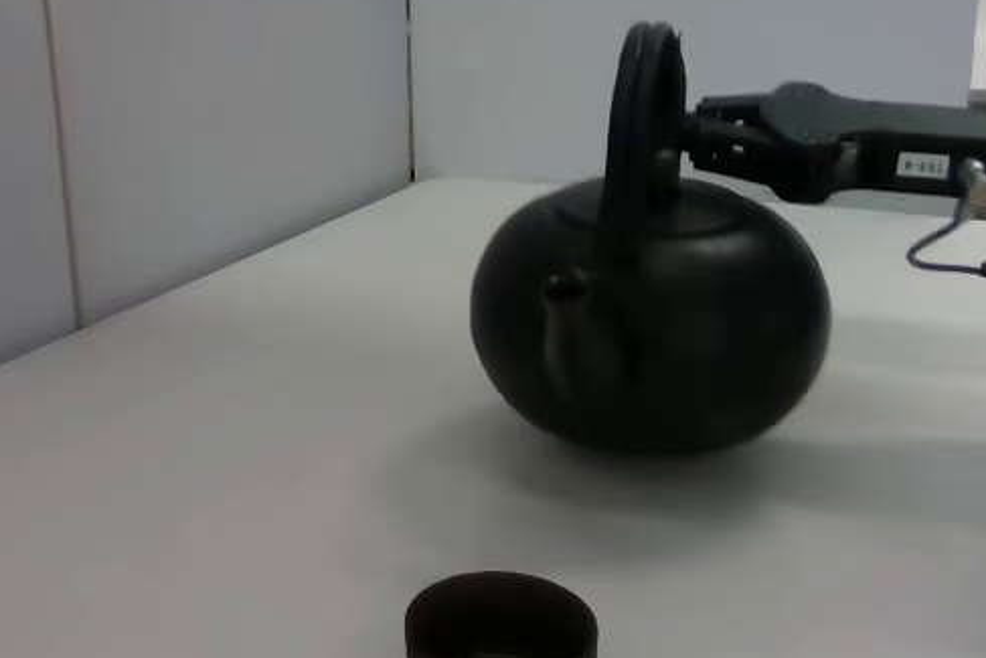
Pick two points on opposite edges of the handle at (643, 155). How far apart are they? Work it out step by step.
Actual size: about 8.0 cm
Endpoints: (631, 255), (659, 24)
Size in the image = sqrt((659 - 631)^2 + (255 - 24)^2) = 233 px
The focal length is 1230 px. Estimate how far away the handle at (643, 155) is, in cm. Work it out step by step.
Distance from the camera = focal length * actual size / size in the image = 1230 * 8.0 / 233 = 42.2 cm
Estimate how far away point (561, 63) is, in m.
0.93
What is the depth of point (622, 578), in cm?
40.4
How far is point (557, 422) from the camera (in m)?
0.45
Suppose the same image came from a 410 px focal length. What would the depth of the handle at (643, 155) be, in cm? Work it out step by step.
Distance from the camera = focal length * actual size / size in the image = 410 * 8.0 / 233 = 14.1 cm
